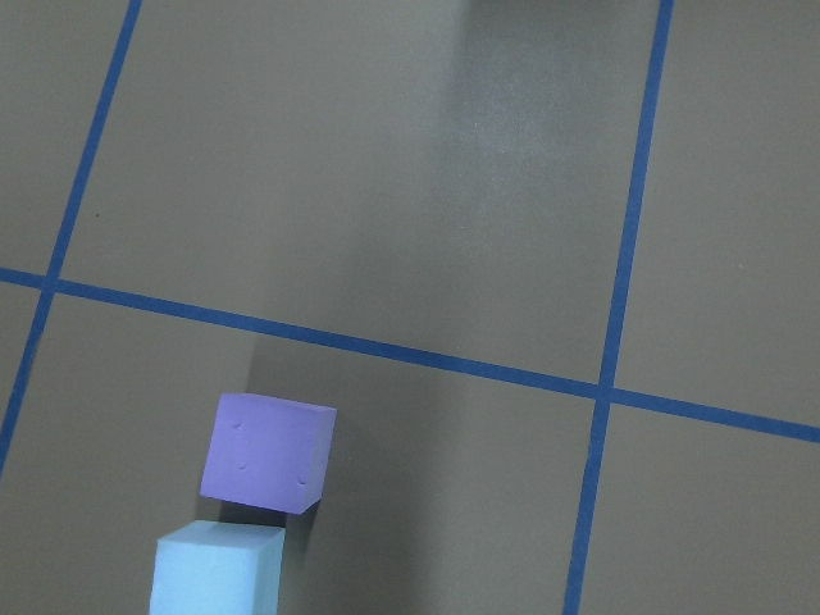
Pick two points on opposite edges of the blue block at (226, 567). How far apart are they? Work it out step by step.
Physical span ≈ 7.9 cm
Edge pixels: (154, 567), (281, 567)
Apparent span = 281 - 154 = 127 px
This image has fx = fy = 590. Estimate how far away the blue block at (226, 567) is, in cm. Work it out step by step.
Depth = focal length · physical span / apparent span = 590 · 7.9 / 127 = 36.7 cm
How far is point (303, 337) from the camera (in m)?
0.42
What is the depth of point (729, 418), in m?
0.39
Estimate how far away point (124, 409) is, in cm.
41.5
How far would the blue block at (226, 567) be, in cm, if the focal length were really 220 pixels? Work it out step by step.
Depth = focal length · physical span / apparent span = 220 · 7.9 / 127 = 13.7 cm
